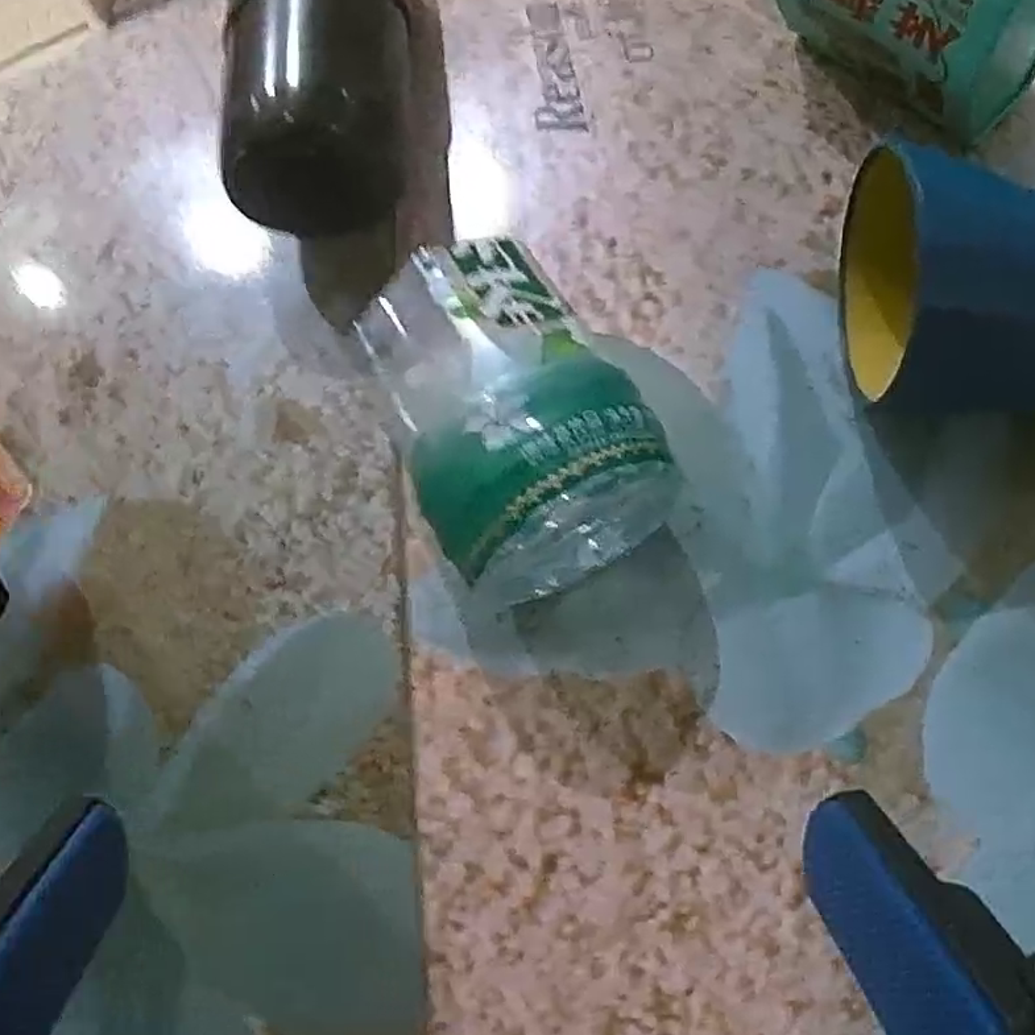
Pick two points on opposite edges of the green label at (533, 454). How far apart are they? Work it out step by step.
Actual size ≈ 5.8 cm
Endpoints: (426, 519), (638, 392)
Apparent size = √((638 - 426)² + (519 - 392)²) = 247 px
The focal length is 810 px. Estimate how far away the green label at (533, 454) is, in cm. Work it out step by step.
Depth = focal length × actual size / apparent size = 810 × 5.8 / 247 = 19.0 cm
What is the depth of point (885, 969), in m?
0.082
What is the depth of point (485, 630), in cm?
23.3
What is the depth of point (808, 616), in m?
0.213
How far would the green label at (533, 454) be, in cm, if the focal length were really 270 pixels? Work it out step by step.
Depth = focal length × actual size / apparent size = 270 × 5.8 / 247 = 6.3 cm
